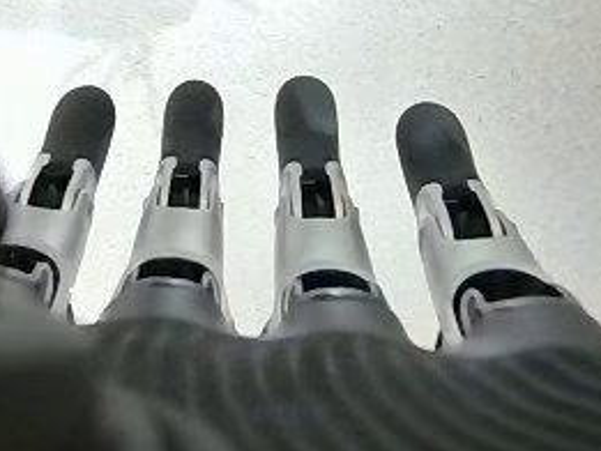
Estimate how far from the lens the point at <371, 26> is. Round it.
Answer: 59 cm
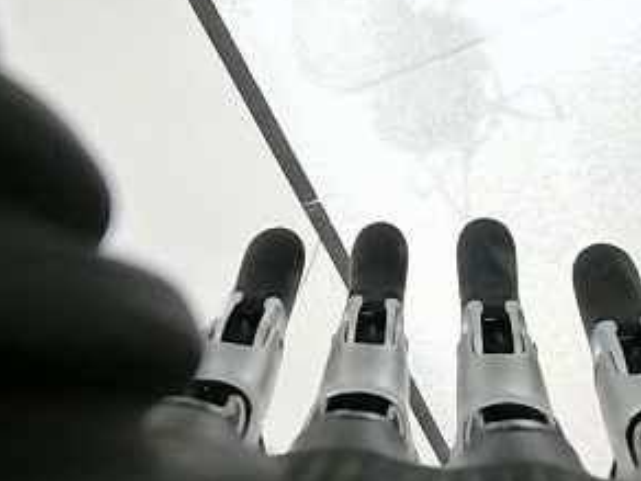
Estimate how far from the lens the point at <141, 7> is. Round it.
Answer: 51 cm
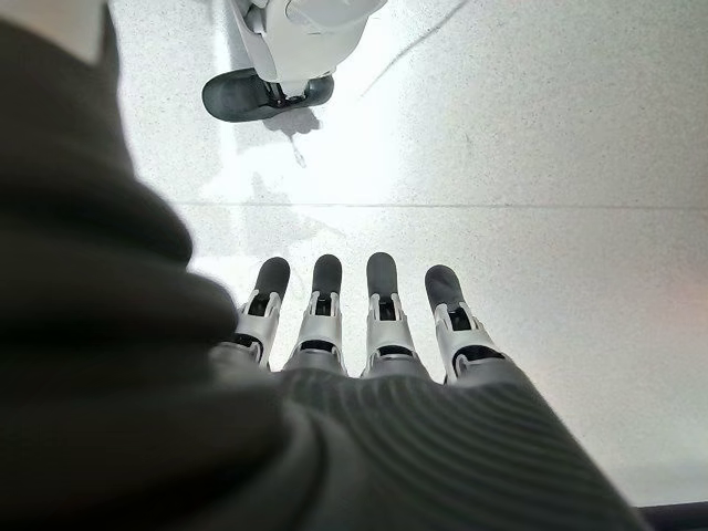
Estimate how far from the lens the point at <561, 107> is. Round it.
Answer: 50 cm
